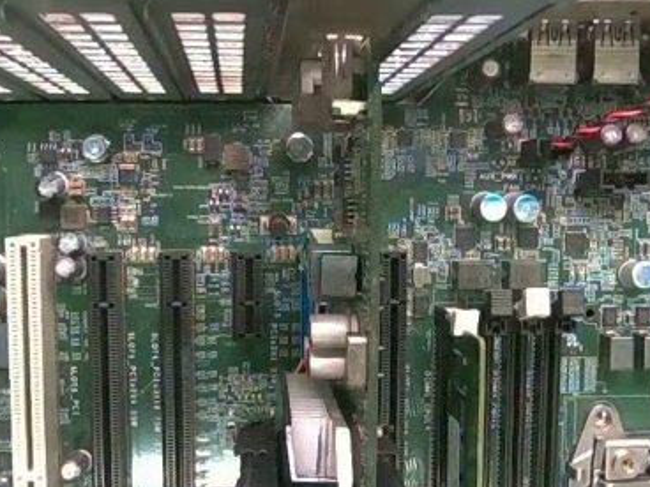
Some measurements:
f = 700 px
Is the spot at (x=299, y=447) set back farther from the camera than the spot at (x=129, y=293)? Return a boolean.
false
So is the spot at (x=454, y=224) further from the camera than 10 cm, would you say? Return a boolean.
true
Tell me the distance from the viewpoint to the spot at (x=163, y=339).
approx. 19.8 cm
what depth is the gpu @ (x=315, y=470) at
approx. 11.8 cm
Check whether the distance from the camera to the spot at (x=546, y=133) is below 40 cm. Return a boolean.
true
